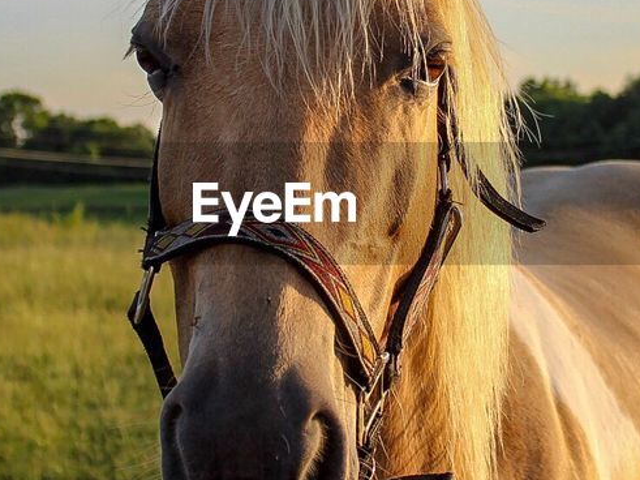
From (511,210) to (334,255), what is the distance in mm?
460

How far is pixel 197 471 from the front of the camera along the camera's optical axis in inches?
48.3

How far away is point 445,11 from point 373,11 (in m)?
0.19

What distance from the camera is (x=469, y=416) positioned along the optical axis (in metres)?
1.69

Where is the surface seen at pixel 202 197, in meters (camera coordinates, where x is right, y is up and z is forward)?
(-0.14, 0.05, 1.39)

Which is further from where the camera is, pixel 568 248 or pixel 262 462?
pixel 568 248

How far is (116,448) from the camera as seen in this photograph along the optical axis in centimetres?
635

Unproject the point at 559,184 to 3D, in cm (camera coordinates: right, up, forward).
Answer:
(78, 18, 361)

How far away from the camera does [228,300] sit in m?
1.30

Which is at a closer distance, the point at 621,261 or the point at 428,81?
the point at 428,81

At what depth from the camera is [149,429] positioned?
21.9 feet

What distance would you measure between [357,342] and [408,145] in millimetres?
291

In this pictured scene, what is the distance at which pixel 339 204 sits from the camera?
1387 millimetres

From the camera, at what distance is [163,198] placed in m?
1.53

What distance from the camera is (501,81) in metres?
1.79

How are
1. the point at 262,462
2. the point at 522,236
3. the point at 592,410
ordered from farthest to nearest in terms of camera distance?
the point at 522,236 > the point at 592,410 > the point at 262,462

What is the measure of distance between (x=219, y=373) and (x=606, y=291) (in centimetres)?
181

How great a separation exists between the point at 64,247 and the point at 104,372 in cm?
836

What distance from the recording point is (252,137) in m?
1.38

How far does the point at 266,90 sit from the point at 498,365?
621 millimetres

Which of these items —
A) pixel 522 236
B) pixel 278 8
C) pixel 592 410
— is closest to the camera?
pixel 278 8

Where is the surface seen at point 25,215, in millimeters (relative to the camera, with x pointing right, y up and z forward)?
(-5149, 438, 20320)
